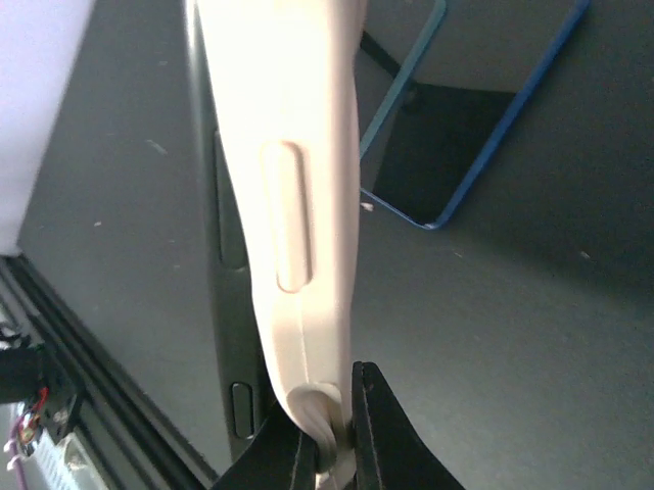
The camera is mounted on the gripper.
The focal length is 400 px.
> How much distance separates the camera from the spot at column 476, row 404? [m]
Looks like 0.200 m.
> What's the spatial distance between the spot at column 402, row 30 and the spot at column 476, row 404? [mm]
Best guess: 227 mm.
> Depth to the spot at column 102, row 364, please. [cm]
Depth: 41.8 cm.
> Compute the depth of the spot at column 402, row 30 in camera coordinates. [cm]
The spot at column 402, row 30 sits about 25.4 cm away.
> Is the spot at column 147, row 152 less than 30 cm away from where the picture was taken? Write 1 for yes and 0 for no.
0
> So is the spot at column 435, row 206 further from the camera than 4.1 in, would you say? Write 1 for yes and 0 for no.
1
